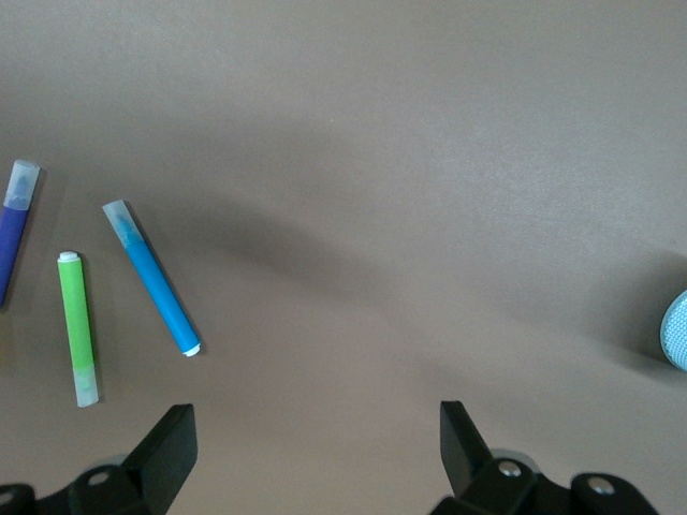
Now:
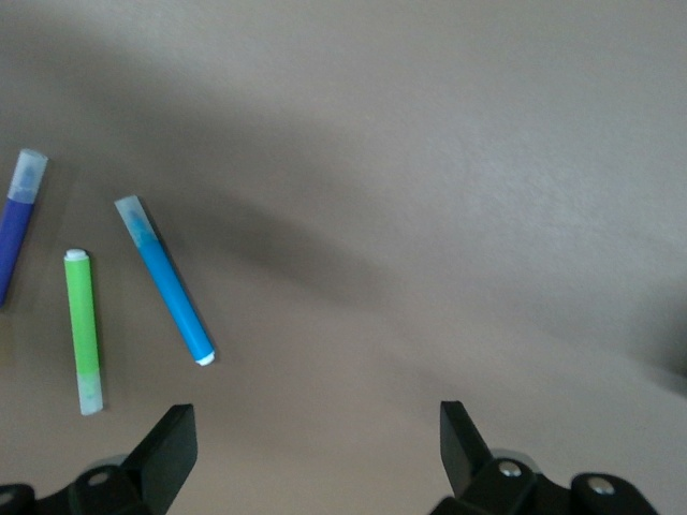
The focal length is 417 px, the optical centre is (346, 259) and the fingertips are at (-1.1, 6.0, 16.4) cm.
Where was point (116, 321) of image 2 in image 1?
[108, 317]
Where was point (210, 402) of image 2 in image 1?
[199, 392]
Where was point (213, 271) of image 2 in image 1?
[199, 268]
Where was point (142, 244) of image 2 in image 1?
[128, 244]
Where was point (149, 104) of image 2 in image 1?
[132, 115]
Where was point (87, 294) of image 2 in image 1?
[80, 293]
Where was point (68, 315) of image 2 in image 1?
[63, 314]
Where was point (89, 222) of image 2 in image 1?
[80, 226]
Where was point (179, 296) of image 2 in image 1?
[165, 292]
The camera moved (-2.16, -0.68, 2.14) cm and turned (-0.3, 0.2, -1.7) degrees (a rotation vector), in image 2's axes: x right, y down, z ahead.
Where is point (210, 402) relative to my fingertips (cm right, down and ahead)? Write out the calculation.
Match in image 1: (199, 392)
Lens distortion: small
With the camera's turn undone = (199, 392) rotated by (0.3, -0.2, 1.7) degrees = (194, 385)
Parallax in y = 385 - 402 = -17 px
Pixels from centre = 385 - 259 = 126 px
Depth = (focal length * move down - pixels from centre * move ahead) / parallax = (417 * (-0.68) - 126 * 2.14) / (-17) = (-283.56 - 269.64) / (-17) = -553.2 / (-17) = 32.5 cm
Right of the camera = (x - centre x) * depth / focal length = (210 - 346) * 32.5 / 417 = -10.6 cm
Down from the camera = (y - centre y) * depth / focal length = (402 - 259) * 32.5 / 417 = 11.1 cm
From the fingertips = (right, down, depth) - fingertips = (-10.6, 11.1, 32.5) - (-1.1, 6.0, 16.4) = (-9.5, 5.1, 16.1) cm
Is that point where the fingertips would close? no
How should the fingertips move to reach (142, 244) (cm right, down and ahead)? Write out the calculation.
Match in image 1: (128, 244)
Lens distortion: small, but there's too little parallax to triangulate reliably
Estimated depth ~ 28.7 cm
Right of the camera = (x - centre x) * depth / focal length = (142 - 346) * 28.7 / 417 = -14.0 cm
Down from the camera = (y - centre y) * depth / focal length = (244 - 259) * 28.7 / 417 = -1.0 cm
From the fingertips = (right, down, depth) - fingertips = (-14.0, -1.0, 28.7) - (-1.1, 6.0, 16.4) = (-12.9, -7.0, 12.3) cm
Is that point where the fingertips would close? no
